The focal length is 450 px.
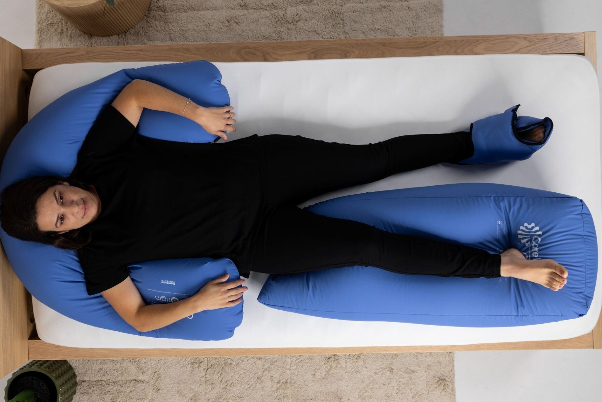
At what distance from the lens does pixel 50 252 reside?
1.40 meters

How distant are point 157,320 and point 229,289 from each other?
0.26 metres

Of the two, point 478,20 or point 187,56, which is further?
point 478,20

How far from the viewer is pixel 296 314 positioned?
5.39 ft

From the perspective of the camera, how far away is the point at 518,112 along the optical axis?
5.51 ft

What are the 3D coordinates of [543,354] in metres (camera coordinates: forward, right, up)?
(2.17, 1.08, -0.69)

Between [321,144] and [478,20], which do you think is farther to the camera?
[478,20]

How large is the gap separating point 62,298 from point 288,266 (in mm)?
762

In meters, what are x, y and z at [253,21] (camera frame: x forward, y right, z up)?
(2.09, -0.22, 0.84)

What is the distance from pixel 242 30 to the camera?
2.09 metres

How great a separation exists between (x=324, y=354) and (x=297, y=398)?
0.79ft

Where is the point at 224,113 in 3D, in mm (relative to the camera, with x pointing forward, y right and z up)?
(1551, -268, 307)

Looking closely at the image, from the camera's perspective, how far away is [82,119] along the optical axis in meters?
1.42

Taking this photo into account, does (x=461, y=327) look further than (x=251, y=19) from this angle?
No

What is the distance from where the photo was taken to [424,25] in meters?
2.13

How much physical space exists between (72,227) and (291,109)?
2.80 ft

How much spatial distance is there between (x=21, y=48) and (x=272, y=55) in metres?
1.20

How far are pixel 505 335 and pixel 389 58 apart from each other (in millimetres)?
1066

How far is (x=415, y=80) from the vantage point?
1668mm

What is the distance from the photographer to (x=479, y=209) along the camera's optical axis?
1.53m

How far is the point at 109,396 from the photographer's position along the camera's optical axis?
202cm
